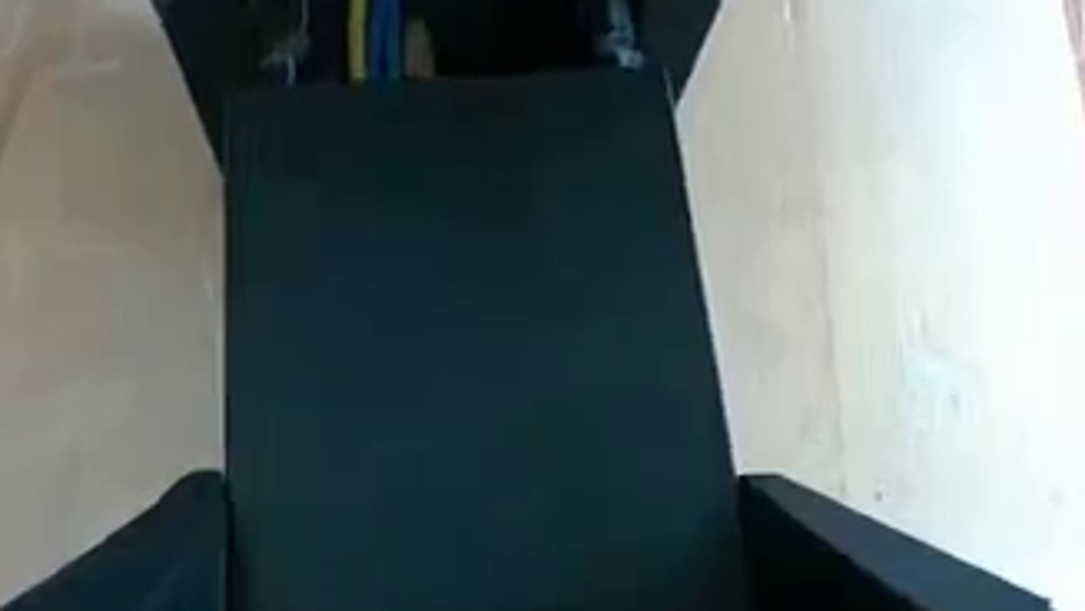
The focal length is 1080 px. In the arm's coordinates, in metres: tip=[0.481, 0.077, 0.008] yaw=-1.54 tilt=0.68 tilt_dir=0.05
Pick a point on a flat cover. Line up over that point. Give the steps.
Flat cover: at (476, 489)
Where the gripper would land: (527, 541)
Gap right in the picture: about -0.006 m
Gap up in the picture: about 0.002 m
Picture right, in the arm's axes = (cos(yaw), sin(yaw)) = (cos(-1.54), sin(-1.54)) = (0.031, -1.000)
Picture up, in the arm's axes = (-sin(yaw), cos(yaw)) = (1.000, 0.031)
Move = gap right * picture right + gap up * picture up = -0.006 * (0.031, -1.000) + 0.002 * (1.000, 0.031) = (0.002, 0.006) m
Target = tip + move = (0.481, 0.077) + (0.002, 0.006) = (0.483, 0.083) m
Distance to move = sqrt(0.002^2 + 0.006^2) = 0.006 m
Lined up before moving (within 0.02 m)? 0.006 < 0.02, so yes
